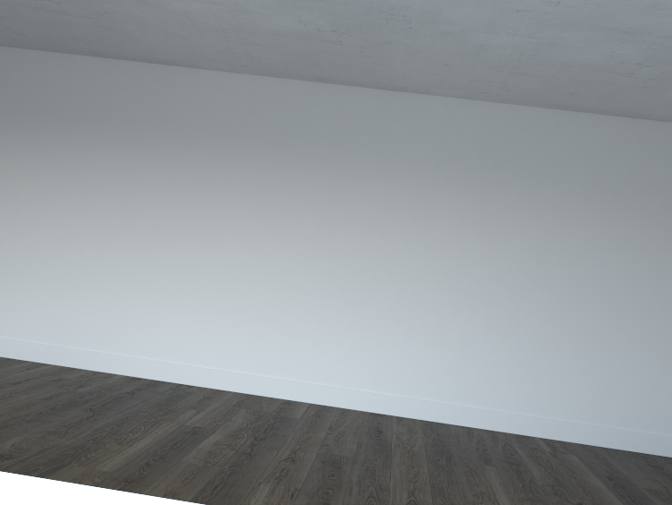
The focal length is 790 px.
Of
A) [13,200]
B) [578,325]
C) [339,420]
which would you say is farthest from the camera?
[13,200]

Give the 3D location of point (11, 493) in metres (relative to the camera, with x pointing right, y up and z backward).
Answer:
(-0.95, -0.71, -2.35)

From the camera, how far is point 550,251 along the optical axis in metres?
7.83

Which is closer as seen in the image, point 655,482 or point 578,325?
point 655,482

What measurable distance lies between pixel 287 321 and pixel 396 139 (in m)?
2.14

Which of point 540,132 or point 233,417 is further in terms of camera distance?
point 540,132

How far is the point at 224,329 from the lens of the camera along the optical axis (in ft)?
26.5

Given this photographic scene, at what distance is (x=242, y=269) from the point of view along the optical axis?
8068 millimetres

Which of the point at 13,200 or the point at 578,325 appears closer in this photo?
the point at 578,325

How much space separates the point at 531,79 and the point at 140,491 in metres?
4.65

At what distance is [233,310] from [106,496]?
18.5ft

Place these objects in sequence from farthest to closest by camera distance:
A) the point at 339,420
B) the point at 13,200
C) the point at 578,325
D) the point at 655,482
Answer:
the point at 13,200, the point at 578,325, the point at 339,420, the point at 655,482

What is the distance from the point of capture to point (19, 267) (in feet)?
27.1

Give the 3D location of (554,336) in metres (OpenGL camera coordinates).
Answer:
(2.14, -0.82, -7.80)

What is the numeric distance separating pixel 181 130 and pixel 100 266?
1.63 metres

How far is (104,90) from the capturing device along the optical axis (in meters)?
8.24

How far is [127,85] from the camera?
8222mm

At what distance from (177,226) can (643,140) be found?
4.74m

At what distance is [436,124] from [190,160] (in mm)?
2540

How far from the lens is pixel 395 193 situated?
796 cm

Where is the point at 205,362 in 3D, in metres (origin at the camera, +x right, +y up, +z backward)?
(-1.32, -1.11, -8.07)

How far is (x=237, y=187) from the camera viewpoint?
26.6 ft

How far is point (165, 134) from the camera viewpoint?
8.17m
